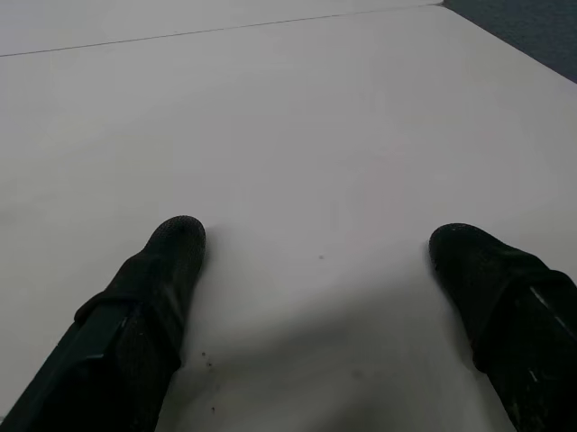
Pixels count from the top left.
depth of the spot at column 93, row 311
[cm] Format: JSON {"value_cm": 6.2}
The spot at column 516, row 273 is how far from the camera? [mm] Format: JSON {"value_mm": 66}
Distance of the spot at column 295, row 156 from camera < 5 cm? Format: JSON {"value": false}
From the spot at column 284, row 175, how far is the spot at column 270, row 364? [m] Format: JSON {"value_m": 0.066}
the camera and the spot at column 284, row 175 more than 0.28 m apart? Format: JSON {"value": false}
